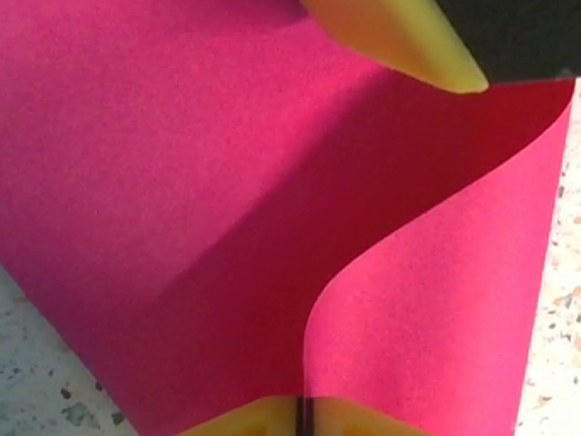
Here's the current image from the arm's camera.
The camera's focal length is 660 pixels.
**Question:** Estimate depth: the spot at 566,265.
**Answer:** Approximately 131 mm.

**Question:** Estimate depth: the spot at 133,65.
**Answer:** Approximately 96 mm.

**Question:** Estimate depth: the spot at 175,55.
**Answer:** Approximately 98 mm.

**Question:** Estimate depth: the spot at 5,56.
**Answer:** Approximately 90 mm.

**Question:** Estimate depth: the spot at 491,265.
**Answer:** Approximately 106 mm.

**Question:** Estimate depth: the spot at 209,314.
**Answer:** Approximately 103 mm.

